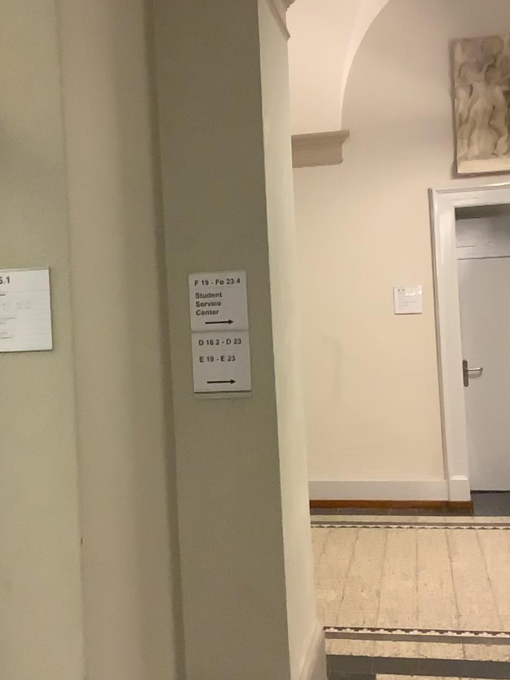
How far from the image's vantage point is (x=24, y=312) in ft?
7.61

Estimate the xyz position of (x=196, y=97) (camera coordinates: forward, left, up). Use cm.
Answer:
(321, 21, 86)

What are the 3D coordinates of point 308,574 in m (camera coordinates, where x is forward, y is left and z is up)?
(3.35, -0.19, -0.84)

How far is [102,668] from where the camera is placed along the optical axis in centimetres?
245

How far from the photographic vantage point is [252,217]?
3.22 metres

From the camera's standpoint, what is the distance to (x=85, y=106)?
2.47 meters

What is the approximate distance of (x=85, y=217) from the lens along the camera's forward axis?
245cm

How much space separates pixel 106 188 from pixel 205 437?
3.40 ft

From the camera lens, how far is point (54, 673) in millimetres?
2346

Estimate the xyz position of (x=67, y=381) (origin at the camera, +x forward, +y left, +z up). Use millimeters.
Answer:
(2359, 485, -107)

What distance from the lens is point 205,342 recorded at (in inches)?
126

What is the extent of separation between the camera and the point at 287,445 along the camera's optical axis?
3328mm

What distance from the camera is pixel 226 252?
3.22m

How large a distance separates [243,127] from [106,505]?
1.42 m

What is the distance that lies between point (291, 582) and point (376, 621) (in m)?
1.57
